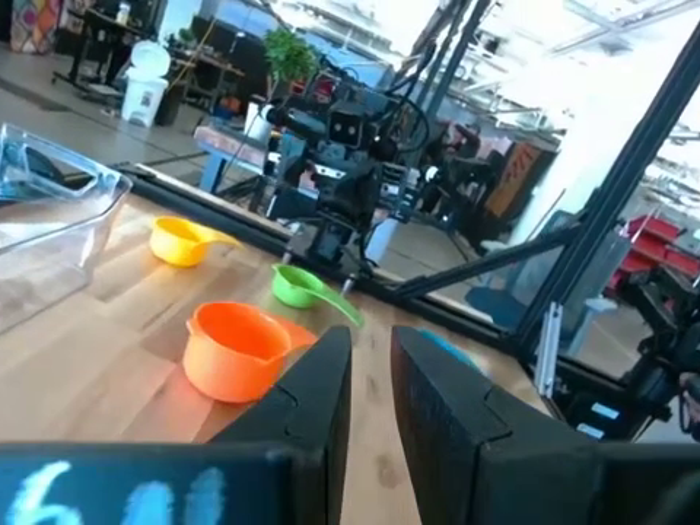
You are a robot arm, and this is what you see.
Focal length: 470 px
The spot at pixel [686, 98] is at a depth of 67.9 cm.
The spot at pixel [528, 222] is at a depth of 467.2 cm.
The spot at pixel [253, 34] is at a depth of 451.4 cm.
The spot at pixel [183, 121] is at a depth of 479.2 cm.
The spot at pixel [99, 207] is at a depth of 46.1 cm.
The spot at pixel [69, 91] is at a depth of 468.0 cm.
